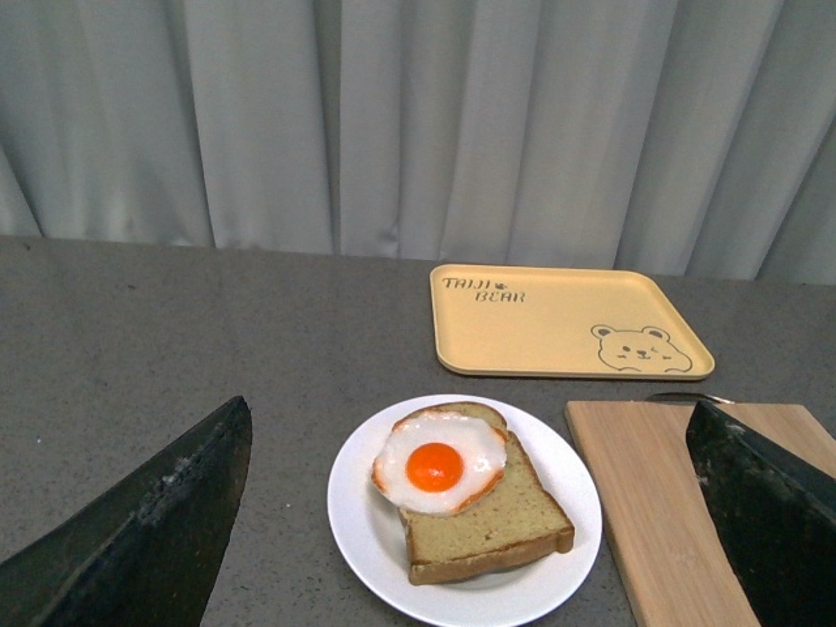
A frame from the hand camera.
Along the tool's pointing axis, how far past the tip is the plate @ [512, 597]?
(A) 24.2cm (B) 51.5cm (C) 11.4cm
C
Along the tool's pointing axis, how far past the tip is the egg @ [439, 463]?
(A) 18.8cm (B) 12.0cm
A
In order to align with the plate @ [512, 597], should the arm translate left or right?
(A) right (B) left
A
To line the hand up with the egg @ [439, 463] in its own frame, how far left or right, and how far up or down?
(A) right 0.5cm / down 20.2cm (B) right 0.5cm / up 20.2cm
A
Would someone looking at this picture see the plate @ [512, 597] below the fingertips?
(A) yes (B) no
A
